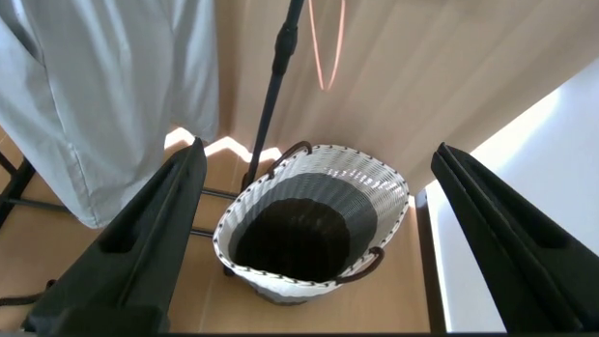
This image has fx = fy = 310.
pixel [476, 56] depth estimate:
86.4 cm
pixel [66, 178] depth estimate:
59.3 cm
direct distance pixel [66, 178]–pixel [30, 243]:
56.3 cm
pixel [394, 136] depth from viewpoint:
119.1 cm
depth at pixel [545, 111]:
89.0 cm
pixel [30, 243] distance to camera:
94.9 cm
